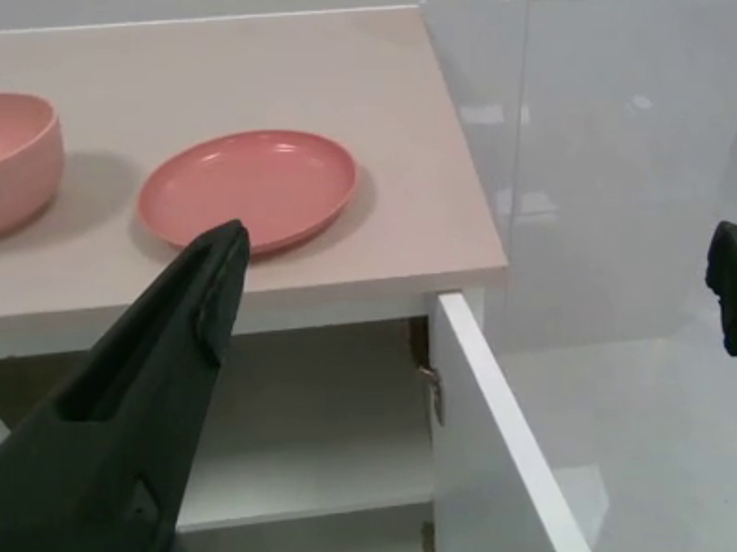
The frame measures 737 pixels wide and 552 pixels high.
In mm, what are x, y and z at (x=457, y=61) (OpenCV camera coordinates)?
(136, -333, 920)

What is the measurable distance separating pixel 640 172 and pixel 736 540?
662 mm

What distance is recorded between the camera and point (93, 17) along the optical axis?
2.851 feet

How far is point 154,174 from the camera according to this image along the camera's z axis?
50.6cm

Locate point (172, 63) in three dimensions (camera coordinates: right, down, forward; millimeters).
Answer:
(-231, -251, 735)

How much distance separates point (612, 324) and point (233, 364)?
0.883m

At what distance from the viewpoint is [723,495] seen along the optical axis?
101.6 centimetres

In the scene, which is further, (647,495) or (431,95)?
(647,495)

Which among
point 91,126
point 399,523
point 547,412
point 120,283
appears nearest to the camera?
point 120,283

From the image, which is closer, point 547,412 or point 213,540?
point 213,540

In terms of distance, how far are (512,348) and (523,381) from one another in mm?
99

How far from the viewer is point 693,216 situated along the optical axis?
116.2 centimetres

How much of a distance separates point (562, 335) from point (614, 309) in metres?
0.131

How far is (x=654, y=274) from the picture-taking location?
1254mm

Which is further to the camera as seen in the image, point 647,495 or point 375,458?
point 647,495

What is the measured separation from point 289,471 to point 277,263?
36.1 centimetres

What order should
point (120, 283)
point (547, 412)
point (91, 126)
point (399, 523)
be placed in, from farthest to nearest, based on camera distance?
point (547, 412)
point (399, 523)
point (91, 126)
point (120, 283)

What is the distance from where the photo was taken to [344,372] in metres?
0.805

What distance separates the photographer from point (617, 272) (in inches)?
48.99

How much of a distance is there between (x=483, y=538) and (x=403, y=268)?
0.216 metres

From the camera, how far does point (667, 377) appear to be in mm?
1188

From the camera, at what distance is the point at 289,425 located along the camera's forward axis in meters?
0.760

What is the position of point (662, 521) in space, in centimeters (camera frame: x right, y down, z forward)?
(50.6, 42.7, 100.5)
